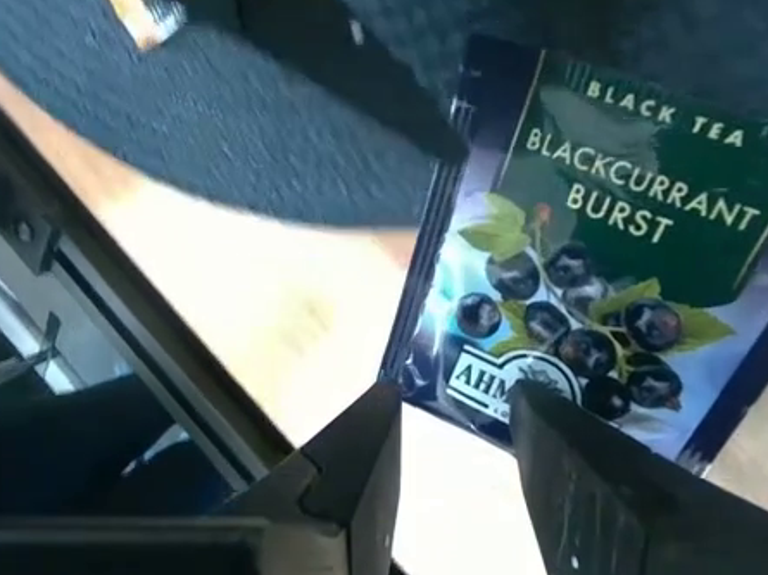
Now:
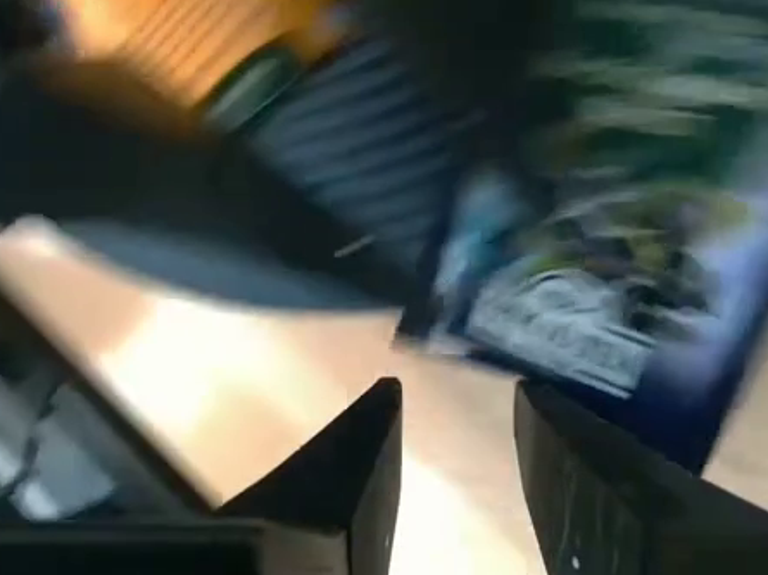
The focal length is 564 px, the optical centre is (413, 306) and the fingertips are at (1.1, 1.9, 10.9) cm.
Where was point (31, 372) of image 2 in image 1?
[33, 213]
